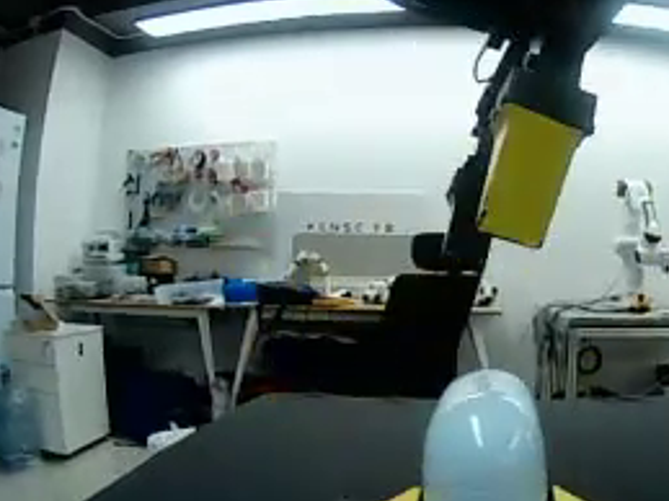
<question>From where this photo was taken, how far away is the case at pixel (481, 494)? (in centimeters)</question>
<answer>roughly 8.4 cm</answer>
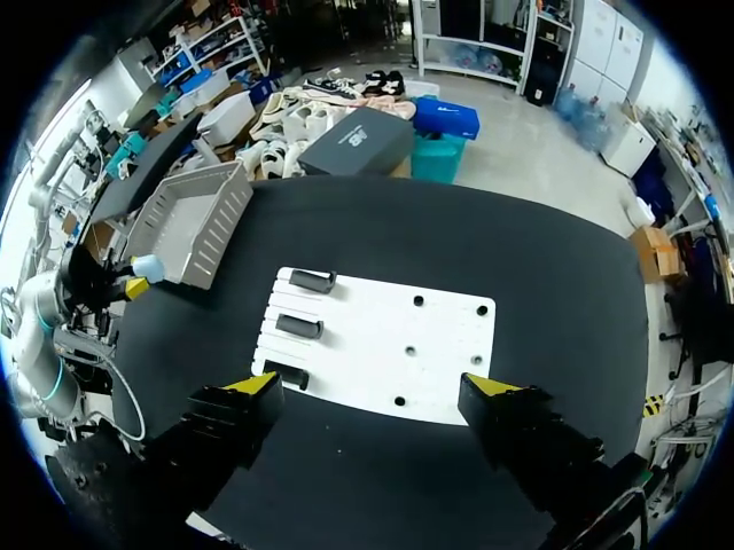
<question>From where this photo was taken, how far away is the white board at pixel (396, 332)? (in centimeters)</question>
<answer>roughly 28.2 cm</answer>
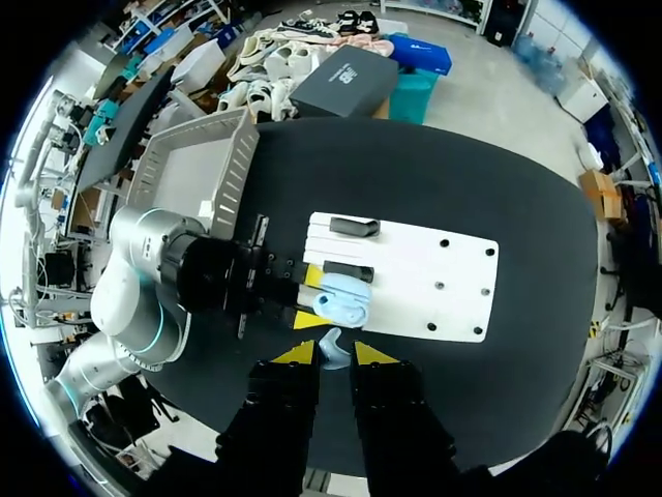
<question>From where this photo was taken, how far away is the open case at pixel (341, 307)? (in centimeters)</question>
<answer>roughly 18.4 cm</answer>
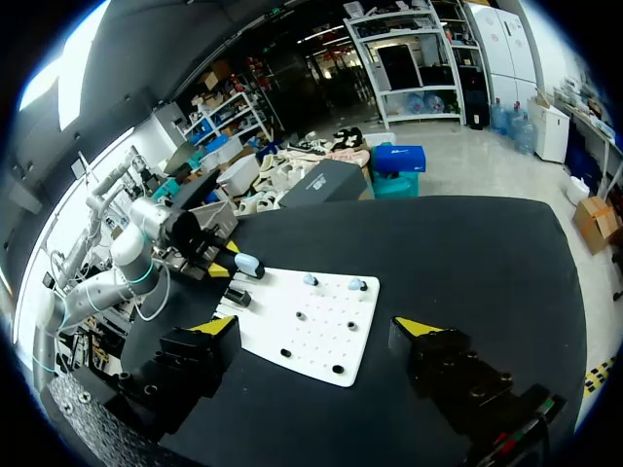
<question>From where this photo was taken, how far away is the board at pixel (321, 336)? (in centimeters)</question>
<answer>roughly 25.9 cm</answer>
